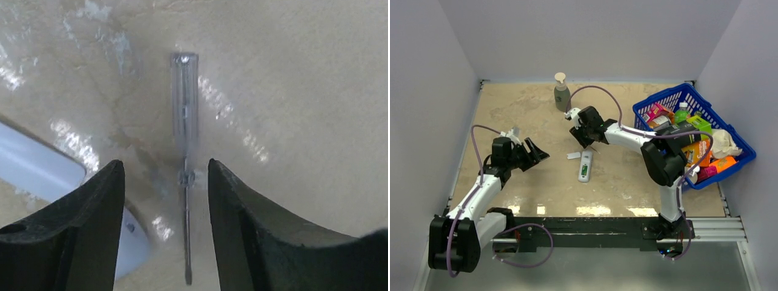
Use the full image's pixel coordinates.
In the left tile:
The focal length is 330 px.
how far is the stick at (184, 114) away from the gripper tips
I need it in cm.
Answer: 3.9 centimeters.
